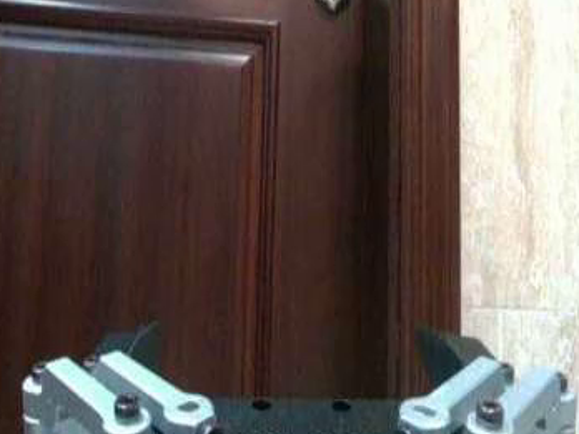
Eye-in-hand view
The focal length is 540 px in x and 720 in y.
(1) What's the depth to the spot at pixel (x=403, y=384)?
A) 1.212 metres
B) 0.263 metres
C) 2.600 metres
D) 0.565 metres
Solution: D
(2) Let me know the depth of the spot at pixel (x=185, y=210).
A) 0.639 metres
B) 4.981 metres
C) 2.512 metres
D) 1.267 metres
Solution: A
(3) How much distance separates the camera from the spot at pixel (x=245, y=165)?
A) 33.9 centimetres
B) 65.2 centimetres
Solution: B
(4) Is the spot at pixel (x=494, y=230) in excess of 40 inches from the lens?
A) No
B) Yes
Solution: A
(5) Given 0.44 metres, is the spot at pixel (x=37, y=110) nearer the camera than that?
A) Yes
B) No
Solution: B
